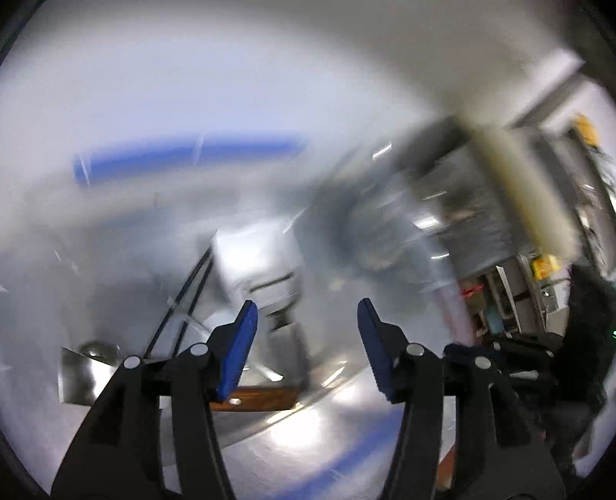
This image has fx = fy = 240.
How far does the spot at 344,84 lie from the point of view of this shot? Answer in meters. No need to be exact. 0.22 m.
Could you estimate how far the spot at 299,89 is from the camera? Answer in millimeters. 206 mm.
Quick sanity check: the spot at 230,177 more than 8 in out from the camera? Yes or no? Yes.
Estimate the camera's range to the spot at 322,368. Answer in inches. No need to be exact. 11 in.
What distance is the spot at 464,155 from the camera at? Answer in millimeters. 381 mm.
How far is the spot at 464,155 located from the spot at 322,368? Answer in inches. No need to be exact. 18 in.
